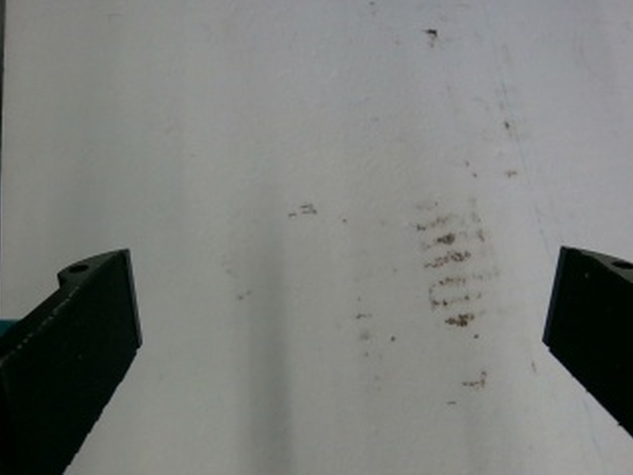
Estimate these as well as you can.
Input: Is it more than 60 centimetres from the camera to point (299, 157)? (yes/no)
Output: no
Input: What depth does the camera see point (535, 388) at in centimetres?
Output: about 23.8 centimetres
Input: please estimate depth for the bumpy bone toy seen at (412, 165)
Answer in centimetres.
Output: no bumpy bone toy in this image
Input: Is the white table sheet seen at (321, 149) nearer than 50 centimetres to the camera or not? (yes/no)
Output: yes
